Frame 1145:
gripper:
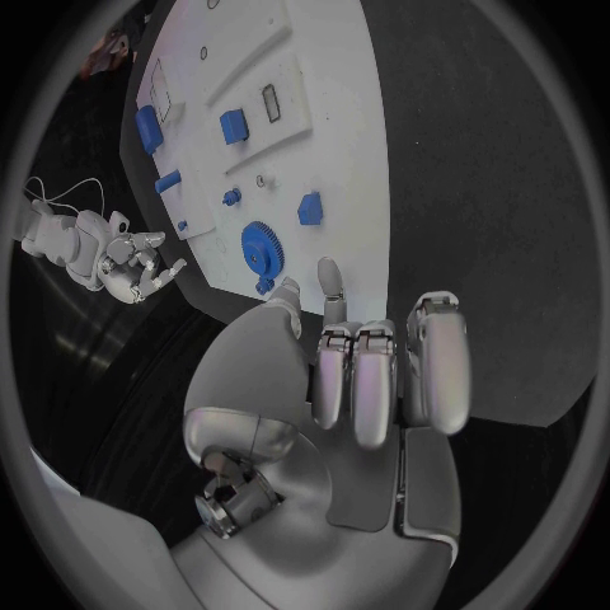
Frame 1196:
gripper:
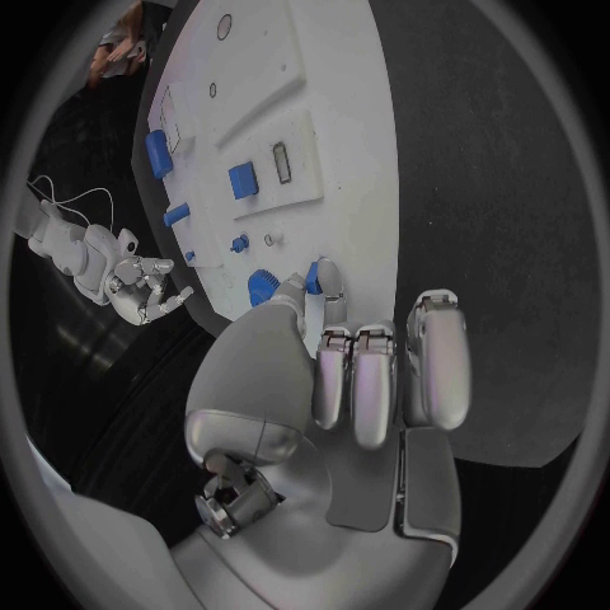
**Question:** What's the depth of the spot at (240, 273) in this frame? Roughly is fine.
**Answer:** 23 cm

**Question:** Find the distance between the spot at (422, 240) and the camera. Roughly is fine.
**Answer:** 9 cm

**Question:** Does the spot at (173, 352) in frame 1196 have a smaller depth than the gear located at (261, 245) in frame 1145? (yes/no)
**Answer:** no

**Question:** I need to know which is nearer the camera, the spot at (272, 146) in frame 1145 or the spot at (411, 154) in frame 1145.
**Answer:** the spot at (411, 154) in frame 1145

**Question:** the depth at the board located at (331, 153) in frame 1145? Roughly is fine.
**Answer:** 11 cm

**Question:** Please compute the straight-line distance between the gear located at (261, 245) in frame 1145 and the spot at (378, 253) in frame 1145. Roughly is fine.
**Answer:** 12 cm

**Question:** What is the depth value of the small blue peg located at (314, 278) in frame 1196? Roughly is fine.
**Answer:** 13 cm

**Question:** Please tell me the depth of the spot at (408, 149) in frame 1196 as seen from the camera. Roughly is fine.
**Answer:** 7 cm

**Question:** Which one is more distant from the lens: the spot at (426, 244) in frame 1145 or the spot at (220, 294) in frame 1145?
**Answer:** the spot at (220, 294) in frame 1145

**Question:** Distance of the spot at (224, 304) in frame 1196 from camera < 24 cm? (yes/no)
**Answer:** no

